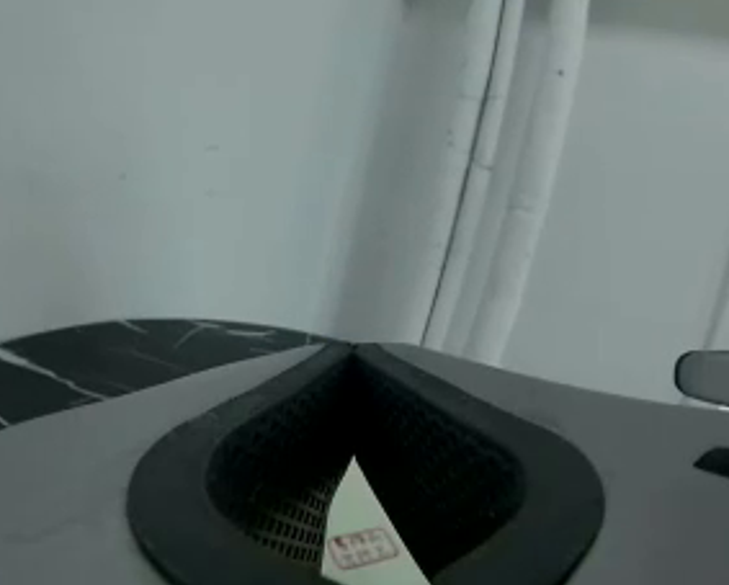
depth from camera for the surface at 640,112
about 0.803 meters
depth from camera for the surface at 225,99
about 0.554 meters
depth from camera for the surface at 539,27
about 0.698 meters
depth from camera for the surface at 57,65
about 0.316 meters
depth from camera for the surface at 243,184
about 0.675 meters
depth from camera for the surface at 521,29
about 0.705 meters
